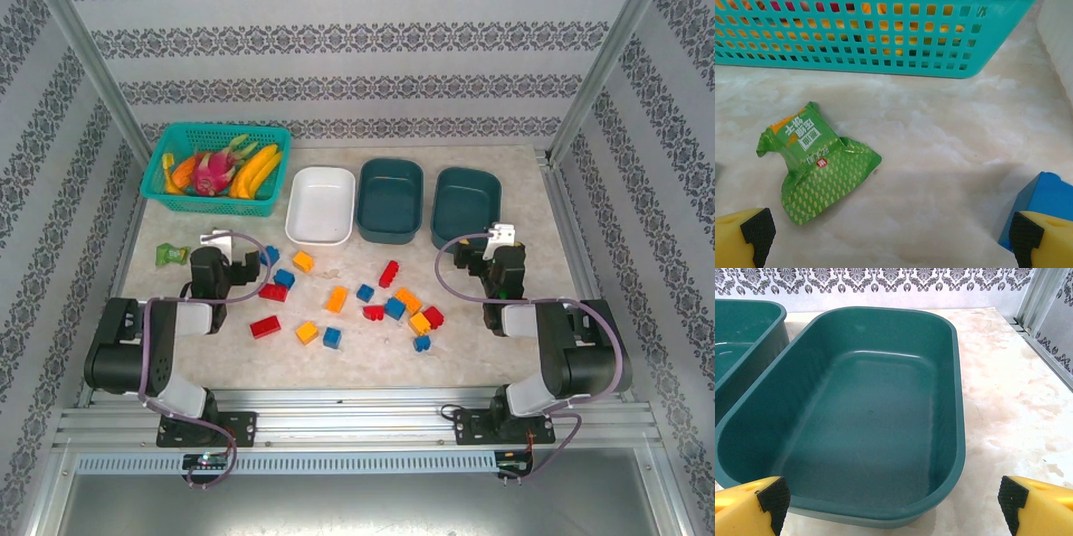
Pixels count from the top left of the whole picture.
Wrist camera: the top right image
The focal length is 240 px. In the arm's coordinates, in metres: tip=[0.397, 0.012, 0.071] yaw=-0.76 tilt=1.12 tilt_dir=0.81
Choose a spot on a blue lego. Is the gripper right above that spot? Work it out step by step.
Blue lego: at (1051, 196)
Going straight down, the gripper lands at: (891, 255)
Gap right in the picture ≈ 0.082 m
Gap up in the picture ≈ 0.020 m
Picture right, in the arm's axes = (cos(yaw), sin(yaw)) = (cos(-0.76), sin(-0.76)) = (0.725, -0.689)
Picture up, in the arm's axes = (-sin(yaw), cos(yaw)) = (0.689, 0.725)
Move = gap right × picture right + gap up × picture up = 0.082 × (0.725, -0.689) + 0.020 × (0.689, 0.725) = (0.073, -0.042) m
New position = tip + move = (0.397, 0.012) + (0.073, -0.042) = (0.470, -0.030) m
Length of the move = √(0.073² + (-0.042)²) = 0.084 m
Lined up (within 0.02 m)? 0.084 ≥ 0.02, so no
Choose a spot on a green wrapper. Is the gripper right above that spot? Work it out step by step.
Green wrapper: at (813, 162)
Going straight down, the gripper lands at: (891, 255)
Gap right in the picture ≈ -0.052 m
Gap up in the picture ≈ 0.053 m
Picture right, in the arm's axes = (cos(yaw), sin(yaw)) = (cos(-0.76), sin(-0.76)) = (0.725, -0.689)
Picture up, in the arm's axes = (-sin(yaw), cos(yaw)) = (0.689, 0.725)
Move = gap right × picture right + gap up × picture up = -0.052 × (0.725, -0.689) + 0.053 × (0.689, 0.725) = (-0.001, 0.074) m
New position = tip + move = (0.397, 0.012) + (-0.001, 0.074) = (0.396, 0.086) m
Length of the move = √((-0.001)² + 0.074²) = 0.074 m
Lined up (within 0.02 m)? 0.074 ≥ 0.02, so no
